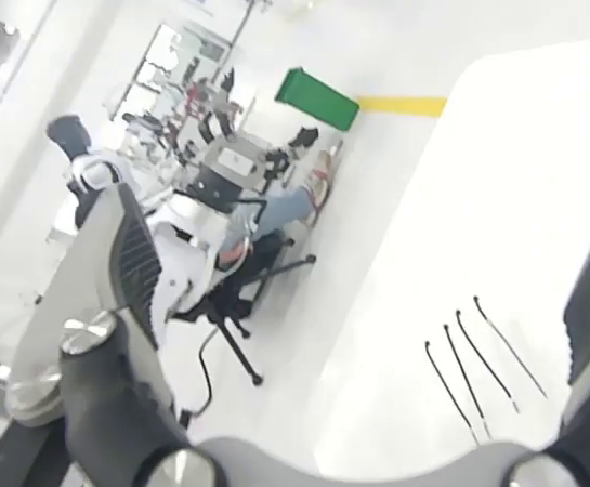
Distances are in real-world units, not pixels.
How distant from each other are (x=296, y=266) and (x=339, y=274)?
0.49 metres

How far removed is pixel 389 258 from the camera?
0.69m

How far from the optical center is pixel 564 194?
43.4 centimetres

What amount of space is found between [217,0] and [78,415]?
23.269 ft

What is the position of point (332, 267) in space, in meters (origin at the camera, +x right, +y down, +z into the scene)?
(0.207, 0.095, 2.444)

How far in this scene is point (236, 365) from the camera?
3137 mm

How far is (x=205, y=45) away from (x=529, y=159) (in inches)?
262.50

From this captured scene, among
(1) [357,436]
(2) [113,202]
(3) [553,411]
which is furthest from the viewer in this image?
(1) [357,436]

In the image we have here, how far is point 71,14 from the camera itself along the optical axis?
636.8 centimetres

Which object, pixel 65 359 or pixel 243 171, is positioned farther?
pixel 243 171

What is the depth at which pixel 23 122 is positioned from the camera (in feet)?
21.68

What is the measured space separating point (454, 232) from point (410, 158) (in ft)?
5.38

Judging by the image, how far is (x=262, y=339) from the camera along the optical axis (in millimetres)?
2935

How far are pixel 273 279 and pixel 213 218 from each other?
8.380 ft

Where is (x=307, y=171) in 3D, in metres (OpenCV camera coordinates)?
(0.103, -0.478, 3.045)

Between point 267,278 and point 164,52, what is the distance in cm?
458.6

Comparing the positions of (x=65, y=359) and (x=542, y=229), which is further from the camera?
(x=542, y=229)

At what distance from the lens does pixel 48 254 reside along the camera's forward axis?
709.2cm

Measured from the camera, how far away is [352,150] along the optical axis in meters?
2.78

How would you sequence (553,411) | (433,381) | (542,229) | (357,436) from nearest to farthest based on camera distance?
(553,411) < (542,229) < (433,381) < (357,436)

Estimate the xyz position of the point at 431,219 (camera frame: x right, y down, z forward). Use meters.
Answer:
(0.186, -0.036, 0.633)

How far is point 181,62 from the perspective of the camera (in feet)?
21.25

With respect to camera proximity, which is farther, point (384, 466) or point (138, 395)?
point (384, 466)
